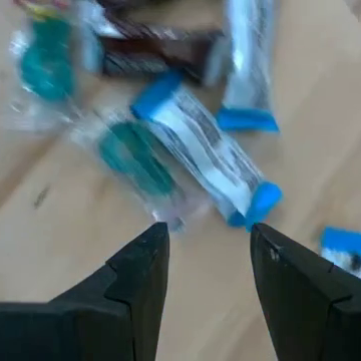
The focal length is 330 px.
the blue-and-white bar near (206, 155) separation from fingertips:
6 cm.
